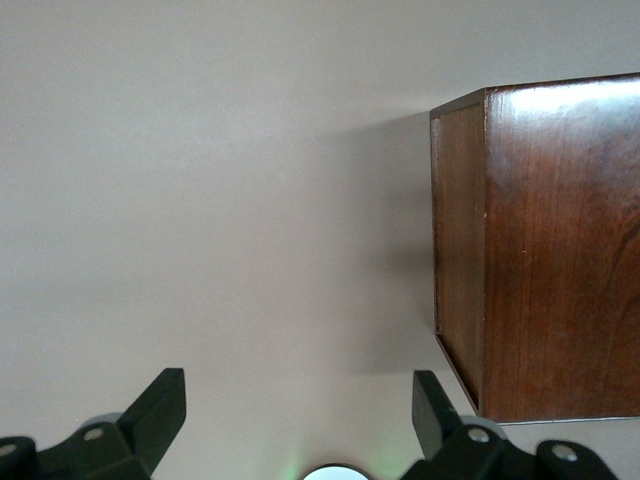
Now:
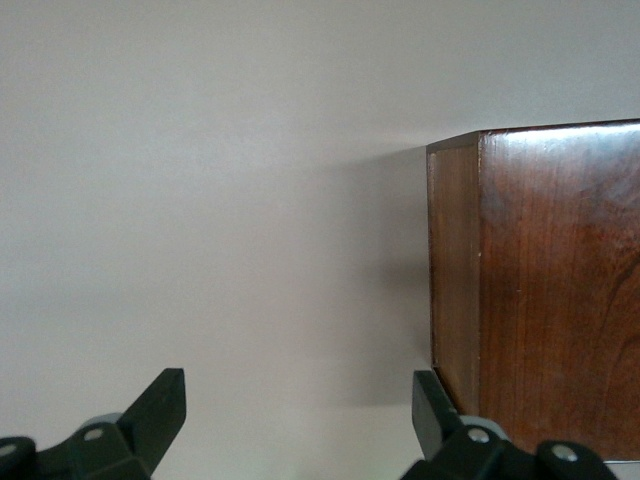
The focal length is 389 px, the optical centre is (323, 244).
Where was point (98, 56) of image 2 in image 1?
[92, 23]
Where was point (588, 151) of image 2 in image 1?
[597, 107]
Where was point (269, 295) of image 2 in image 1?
[273, 266]
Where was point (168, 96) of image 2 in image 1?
[166, 64]
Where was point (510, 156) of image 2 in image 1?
[517, 114]
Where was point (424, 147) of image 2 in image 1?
[427, 112]
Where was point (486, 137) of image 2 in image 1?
[492, 94]
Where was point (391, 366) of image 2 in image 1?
[396, 334]
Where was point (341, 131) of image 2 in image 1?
[343, 97]
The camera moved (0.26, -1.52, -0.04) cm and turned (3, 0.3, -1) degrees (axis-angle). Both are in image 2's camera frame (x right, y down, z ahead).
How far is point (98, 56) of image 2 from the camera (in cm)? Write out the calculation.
Match in image 1: (92, 23)
Lens distortion: small
Corrected for the turn = (92, 23) rotated by (-3, -0.3, 1) degrees = (99, 45)
Disparity in y = 45 - 56 = -11 px
Pixels from centre = 45 - 244 = -199 px
Depth = (focal length * move down - pixels from centre * move ahead) / disparity = (389 * (-1.52) - (-199) * (-0.04)) / (-11) = (-591.28 - 7.96) / (-11) = -599.24 / (-11) = 54.5 cm
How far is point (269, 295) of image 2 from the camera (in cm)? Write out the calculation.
Match in image 1: (273, 266)
Lens distortion: small
Corrected for the turn = (273, 266) rotated by (-3, -0.3, 1) degrees = (270, 286)
Disparity in y = 286 - 295 = -9 px, too small to triangulate
Estimated depth: about 60.4 cm
